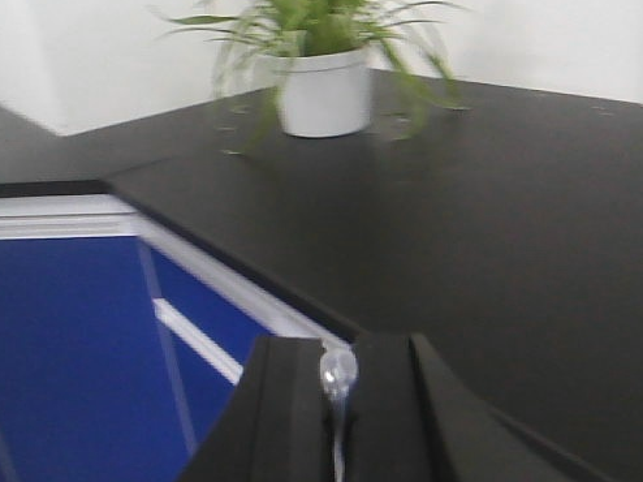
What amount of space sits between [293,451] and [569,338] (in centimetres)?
45.0

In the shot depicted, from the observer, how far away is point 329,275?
61.8 centimetres

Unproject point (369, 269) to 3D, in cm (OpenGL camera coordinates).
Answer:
(4.6, -2.7, -61.9)

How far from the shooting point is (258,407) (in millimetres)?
97

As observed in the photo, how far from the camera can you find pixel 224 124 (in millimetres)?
1180

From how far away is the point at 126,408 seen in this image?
1171mm

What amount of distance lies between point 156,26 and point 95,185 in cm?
44.6

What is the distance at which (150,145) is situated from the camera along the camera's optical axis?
3.620 feet

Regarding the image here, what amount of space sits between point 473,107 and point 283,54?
0.352 metres

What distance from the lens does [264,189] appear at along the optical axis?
2.773ft

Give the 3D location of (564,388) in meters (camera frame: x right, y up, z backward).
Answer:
(0.167, -0.101, -0.442)

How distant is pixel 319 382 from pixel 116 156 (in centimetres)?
102.5

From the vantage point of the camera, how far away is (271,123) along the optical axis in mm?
1144

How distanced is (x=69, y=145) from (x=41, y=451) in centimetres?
57.6

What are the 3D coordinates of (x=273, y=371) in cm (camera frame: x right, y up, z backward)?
(-0.8, -2.1, -10.5)

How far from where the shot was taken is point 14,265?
1.044 metres

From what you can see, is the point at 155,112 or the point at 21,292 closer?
the point at 21,292

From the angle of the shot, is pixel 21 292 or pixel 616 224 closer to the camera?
pixel 616 224

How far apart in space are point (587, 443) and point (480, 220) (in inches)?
12.74

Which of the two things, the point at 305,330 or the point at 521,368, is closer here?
the point at 521,368

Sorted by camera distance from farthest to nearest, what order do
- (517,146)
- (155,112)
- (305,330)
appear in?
1. (155,112)
2. (517,146)
3. (305,330)

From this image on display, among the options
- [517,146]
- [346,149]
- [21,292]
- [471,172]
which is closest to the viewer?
[471,172]

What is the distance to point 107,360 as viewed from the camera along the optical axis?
3.681 feet
